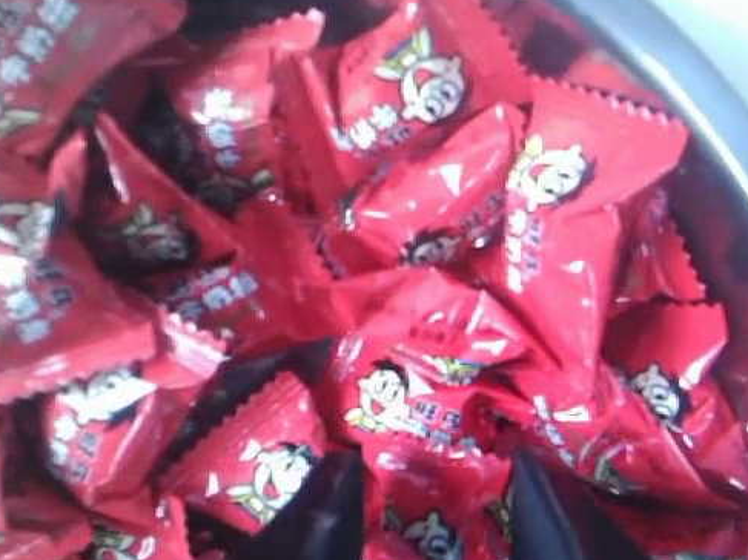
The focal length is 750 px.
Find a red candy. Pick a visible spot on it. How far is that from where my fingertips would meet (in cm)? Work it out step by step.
Where the fingertips would meet: pixel (440, 503), depth ~ 12.0 cm
Red candy: pixel (248, 468), depth ~ 13.6 cm
Ahead = object depth - fingertip depth = 13.6 - 12.0 = 1.6 cm
Right of the fingertips ~ -3.5 cm
Down from the fingertips ~ -0.2 cm
Total distance = sqrt(ahead**2 + right**2 + down**2) = sqrt(1.6**2 + (-3.5)**2 + (-0.2)**2) = 3.9 cm
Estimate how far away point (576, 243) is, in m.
0.113
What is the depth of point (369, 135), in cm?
12.4
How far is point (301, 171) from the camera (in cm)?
13.3
